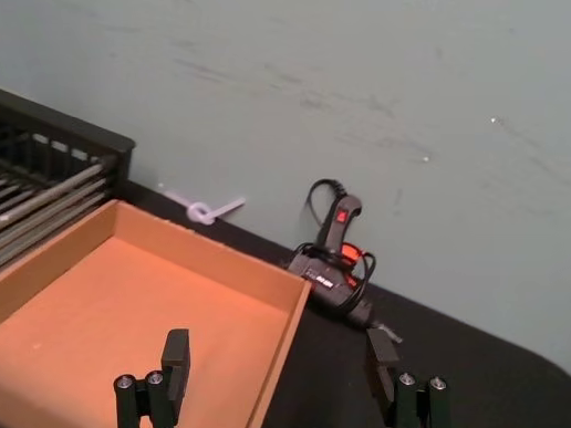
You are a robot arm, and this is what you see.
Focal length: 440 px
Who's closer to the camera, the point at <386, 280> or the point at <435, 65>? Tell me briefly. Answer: The point at <435, 65> is in front.
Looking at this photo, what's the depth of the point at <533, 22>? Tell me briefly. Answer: Around 34.1 centimeters.
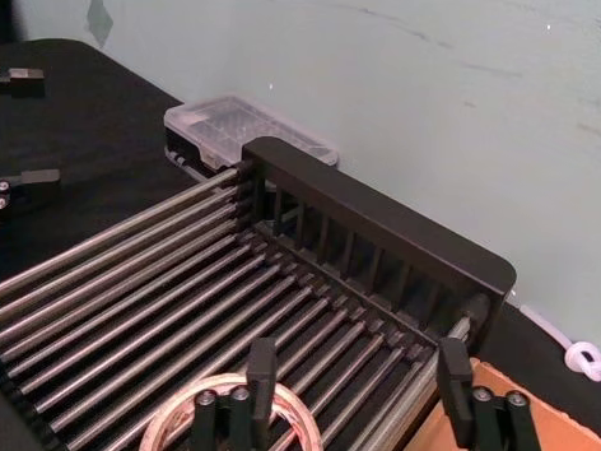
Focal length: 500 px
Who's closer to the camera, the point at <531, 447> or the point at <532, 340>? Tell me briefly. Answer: The point at <531, 447> is in front.
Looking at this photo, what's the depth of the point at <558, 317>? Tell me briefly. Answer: Around 37.0 centimeters.
